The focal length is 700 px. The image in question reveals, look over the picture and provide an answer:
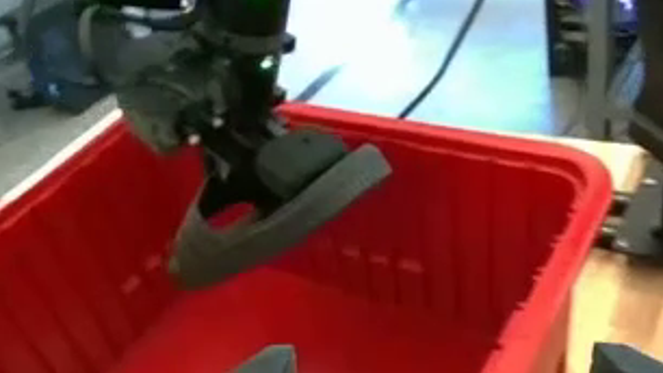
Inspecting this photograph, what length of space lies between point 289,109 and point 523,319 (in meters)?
0.31

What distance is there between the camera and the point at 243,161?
1.619ft

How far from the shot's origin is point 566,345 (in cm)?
54.7

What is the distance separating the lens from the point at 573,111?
251.0cm

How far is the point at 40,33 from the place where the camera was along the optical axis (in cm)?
335.9

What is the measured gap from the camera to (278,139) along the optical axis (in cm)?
47.5

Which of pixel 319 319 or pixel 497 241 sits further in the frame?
pixel 319 319

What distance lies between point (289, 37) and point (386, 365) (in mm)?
314

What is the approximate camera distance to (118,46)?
1.543 feet

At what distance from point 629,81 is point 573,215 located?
186.1 centimetres

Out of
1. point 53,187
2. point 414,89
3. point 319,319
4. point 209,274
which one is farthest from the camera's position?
point 414,89

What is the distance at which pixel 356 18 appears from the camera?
371.4cm

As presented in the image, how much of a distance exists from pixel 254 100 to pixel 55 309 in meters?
0.28

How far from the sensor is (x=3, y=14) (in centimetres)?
343.1

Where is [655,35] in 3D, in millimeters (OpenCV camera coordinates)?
(250, -116, 535)

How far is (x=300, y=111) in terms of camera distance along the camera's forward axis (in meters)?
0.61

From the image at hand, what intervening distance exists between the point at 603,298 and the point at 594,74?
1.50 m

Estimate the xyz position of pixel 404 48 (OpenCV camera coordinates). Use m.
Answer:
(0.341, -0.627, 3.290)

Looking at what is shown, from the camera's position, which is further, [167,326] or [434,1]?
[434,1]

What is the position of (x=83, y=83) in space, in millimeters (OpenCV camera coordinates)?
(-1180, -484, 3511)

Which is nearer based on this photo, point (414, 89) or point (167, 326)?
point (167, 326)

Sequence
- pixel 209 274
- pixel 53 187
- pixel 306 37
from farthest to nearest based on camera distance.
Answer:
pixel 306 37 > pixel 53 187 > pixel 209 274

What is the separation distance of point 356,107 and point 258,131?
2470 mm
